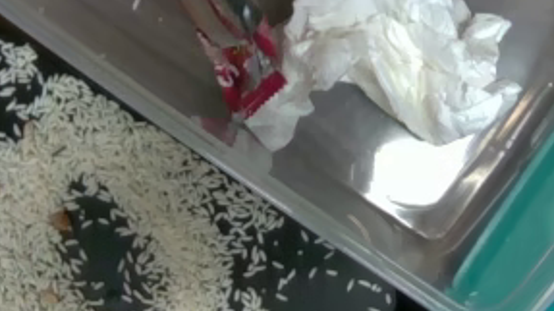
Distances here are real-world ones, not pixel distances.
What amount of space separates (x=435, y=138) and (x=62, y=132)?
0.592ft

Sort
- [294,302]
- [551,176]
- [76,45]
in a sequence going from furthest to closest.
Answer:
1. [294,302]
2. [551,176]
3. [76,45]

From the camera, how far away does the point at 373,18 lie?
0.259 meters

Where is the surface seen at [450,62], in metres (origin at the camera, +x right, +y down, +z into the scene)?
(0.075, -0.040, 0.266)

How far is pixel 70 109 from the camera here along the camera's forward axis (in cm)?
31.4

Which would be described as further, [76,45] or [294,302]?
[294,302]

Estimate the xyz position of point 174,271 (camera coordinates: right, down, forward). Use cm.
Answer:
(-5.1, 5.8, 31.8)

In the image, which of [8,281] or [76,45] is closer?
[76,45]

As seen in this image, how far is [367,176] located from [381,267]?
98 mm

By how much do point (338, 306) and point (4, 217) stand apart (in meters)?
0.172

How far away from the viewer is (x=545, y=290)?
211 millimetres

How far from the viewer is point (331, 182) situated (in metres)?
0.307

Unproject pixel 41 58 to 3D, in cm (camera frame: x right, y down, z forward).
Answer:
(-11.4, -4.7, 31.3)

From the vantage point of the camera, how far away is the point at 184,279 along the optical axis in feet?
1.043

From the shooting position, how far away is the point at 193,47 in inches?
12.05

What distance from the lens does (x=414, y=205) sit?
309 millimetres

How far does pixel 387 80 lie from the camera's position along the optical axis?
0.891 feet

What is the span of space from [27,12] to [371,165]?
0.168m

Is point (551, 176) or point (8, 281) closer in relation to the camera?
point (551, 176)

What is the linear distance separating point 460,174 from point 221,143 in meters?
0.144

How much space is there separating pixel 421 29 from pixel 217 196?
128 millimetres

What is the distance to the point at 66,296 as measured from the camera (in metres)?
0.321

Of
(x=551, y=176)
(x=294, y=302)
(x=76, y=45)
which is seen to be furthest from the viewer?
(x=294, y=302)
